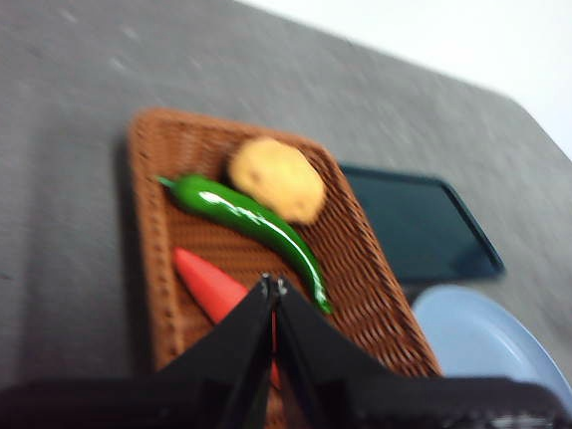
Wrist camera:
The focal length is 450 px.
The approach depth from the fingertips to the brown wicker basket at (x=147, y=219) is about 5.6 in.
To center on the carrot at (x=208, y=283), the arm must translate left.
Taken left-right from the claw, the brown wicker basket at (x=147, y=219) is located 3.1 in to the left.
